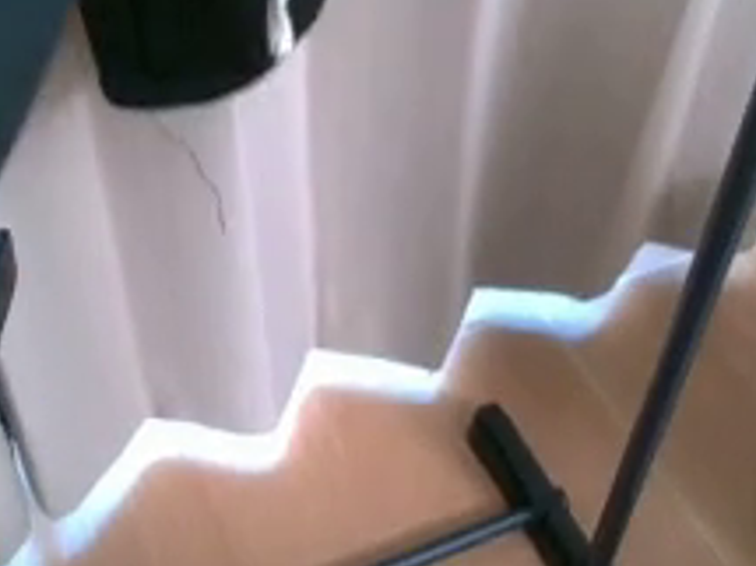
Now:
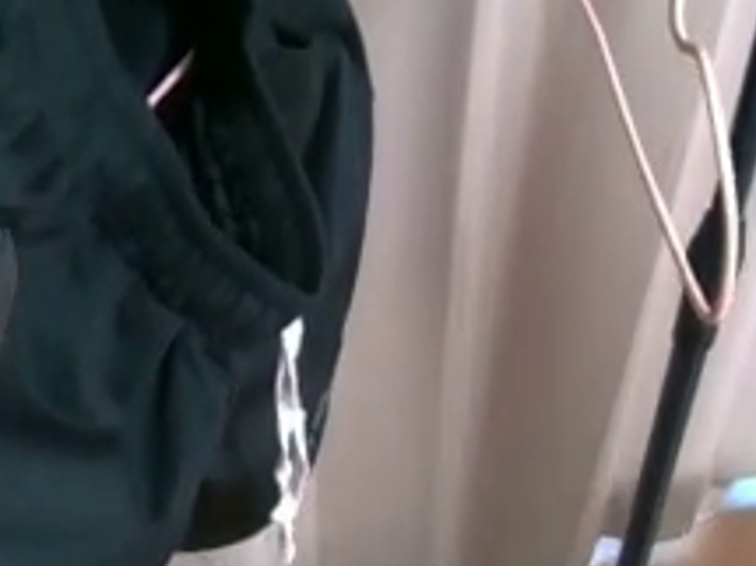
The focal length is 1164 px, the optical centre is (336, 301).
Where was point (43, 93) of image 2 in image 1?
out of view
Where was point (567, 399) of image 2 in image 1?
[625, 40]
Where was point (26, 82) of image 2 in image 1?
out of view
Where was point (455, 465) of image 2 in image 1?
[485, 112]
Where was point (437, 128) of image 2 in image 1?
out of view
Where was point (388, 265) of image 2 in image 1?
out of view
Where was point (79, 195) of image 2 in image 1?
out of view
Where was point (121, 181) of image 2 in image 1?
out of view
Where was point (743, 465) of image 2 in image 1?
out of view
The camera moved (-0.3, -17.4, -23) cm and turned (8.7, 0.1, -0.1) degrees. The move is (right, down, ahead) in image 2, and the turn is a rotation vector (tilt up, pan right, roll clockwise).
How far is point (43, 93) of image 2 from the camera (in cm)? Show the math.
In image 1: out of view, so can't triangulate
Estimated depth ≈ 37.7 cm
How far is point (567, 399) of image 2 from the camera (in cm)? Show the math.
In image 1: (625, 40)
Lens distortion: small
Without the rotation = (625, 40) rotated by (-8.7, -0.1, 0.1) degrees = (617, 221)
Parallax in y = 221 - 399 = -178 px
Pixels from centre = 221 - 301 = -80 px
Depth = (focal length × move down - pixels from centre × move ahead) / parallax = (1164 × (-17.4) - (-80) × (-23)) / (-178) = (-20253.6 - 1840) / (-178) = -22093.6 / (-178) = 124.1 cm
